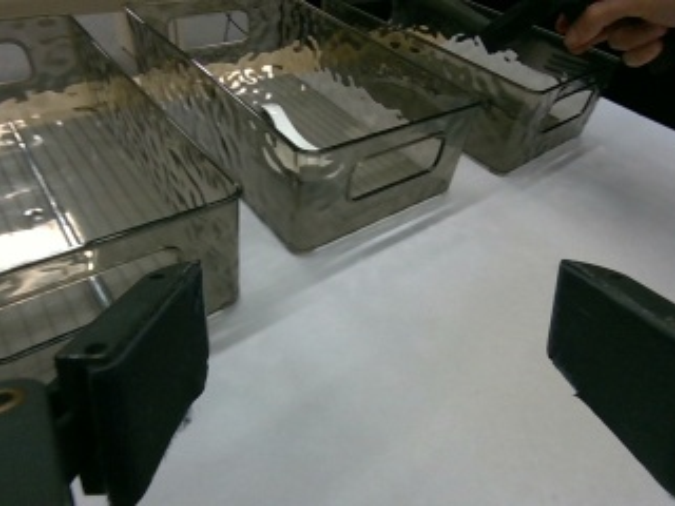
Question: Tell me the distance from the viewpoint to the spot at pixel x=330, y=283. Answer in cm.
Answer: about 27.7 centimeters

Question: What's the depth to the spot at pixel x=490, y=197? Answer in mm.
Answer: about 366 millimeters

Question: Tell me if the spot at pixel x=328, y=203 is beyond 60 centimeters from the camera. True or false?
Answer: false

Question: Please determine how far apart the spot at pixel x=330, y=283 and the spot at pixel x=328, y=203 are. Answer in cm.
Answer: about 4.8 centimeters

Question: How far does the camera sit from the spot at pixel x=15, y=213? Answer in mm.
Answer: about 285 millimeters

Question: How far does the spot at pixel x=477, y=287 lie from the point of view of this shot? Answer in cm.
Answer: about 29.0 centimeters

